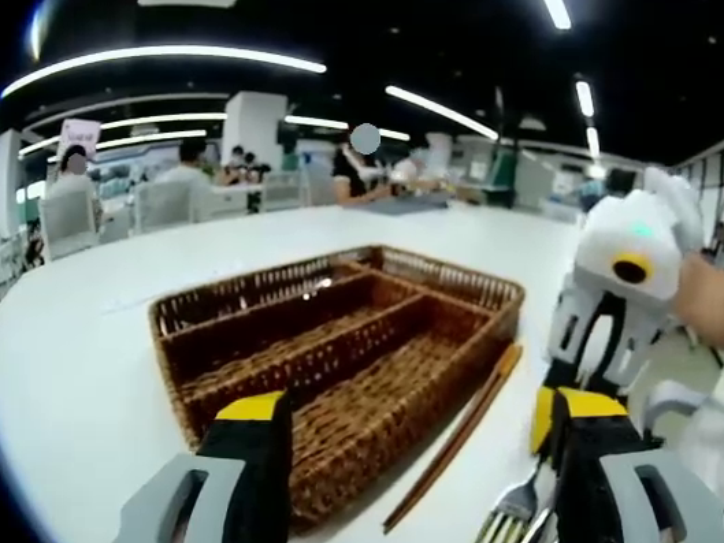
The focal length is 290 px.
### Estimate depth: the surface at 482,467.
143 mm

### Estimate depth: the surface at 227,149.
3609 mm

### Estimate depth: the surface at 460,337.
272 mm

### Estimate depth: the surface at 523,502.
109 mm

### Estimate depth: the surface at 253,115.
3487 mm

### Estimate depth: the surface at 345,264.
385 mm

